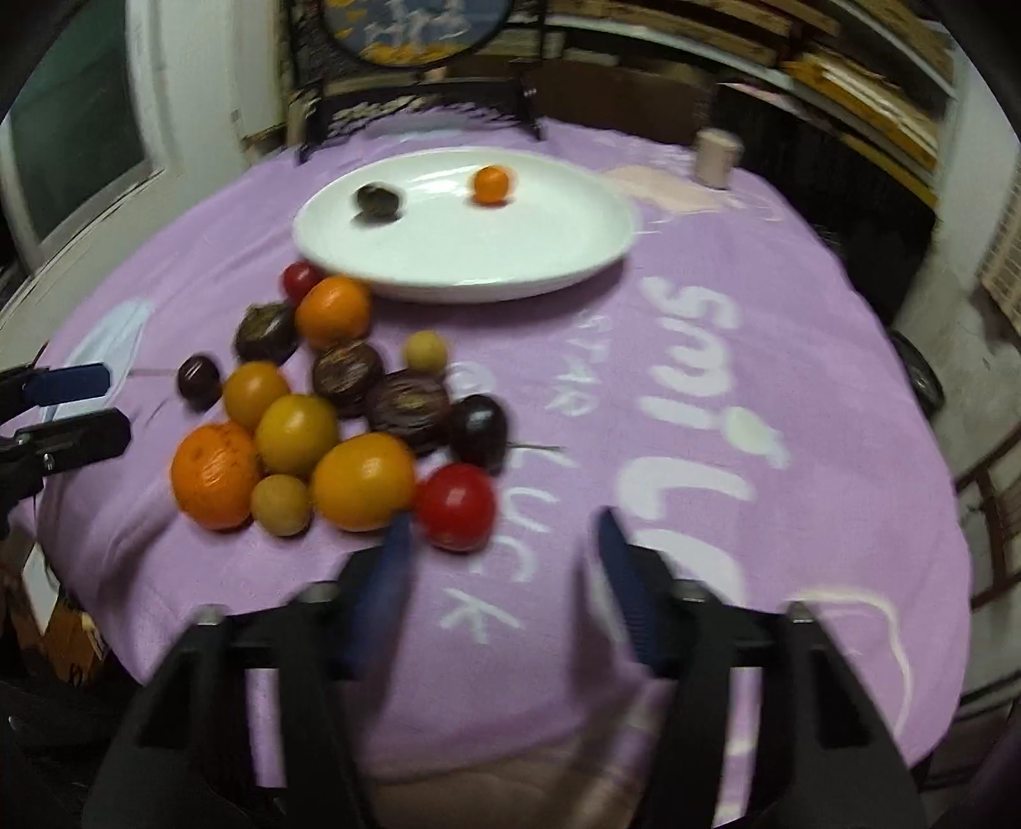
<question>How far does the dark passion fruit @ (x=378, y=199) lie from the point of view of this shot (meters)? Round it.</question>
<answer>Approximately 0.26 meters.</answer>
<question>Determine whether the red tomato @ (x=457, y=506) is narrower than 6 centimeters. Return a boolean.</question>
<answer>True</answer>
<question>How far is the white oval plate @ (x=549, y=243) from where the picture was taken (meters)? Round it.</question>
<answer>Approximately 0.27 meters.</answer>
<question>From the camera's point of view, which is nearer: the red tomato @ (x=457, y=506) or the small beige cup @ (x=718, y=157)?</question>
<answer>The red tomato.</answer>
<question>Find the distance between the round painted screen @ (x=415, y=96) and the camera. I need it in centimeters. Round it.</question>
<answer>Approximately 46 centimeters.</answer>
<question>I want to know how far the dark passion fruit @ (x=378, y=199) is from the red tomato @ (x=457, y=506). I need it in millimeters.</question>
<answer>Approximately 251 millimeters.</answer>
